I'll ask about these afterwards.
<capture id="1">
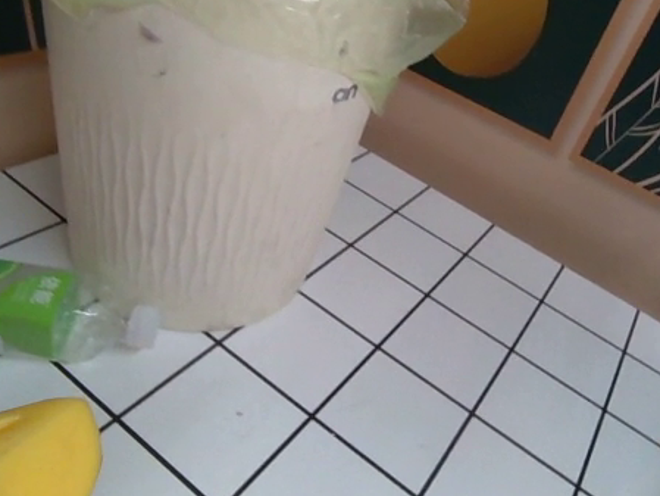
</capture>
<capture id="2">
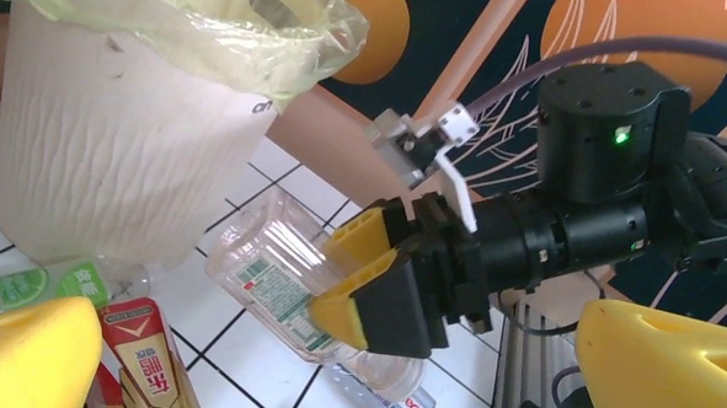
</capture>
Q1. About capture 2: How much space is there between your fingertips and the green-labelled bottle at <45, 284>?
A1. roughly 37 centimetres

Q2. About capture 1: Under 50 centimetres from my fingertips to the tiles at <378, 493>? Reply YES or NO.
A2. YES

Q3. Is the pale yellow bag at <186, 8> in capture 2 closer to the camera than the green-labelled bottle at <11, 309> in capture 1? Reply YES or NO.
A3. YES

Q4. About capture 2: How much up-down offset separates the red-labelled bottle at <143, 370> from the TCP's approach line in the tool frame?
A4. down: 23 centimetres

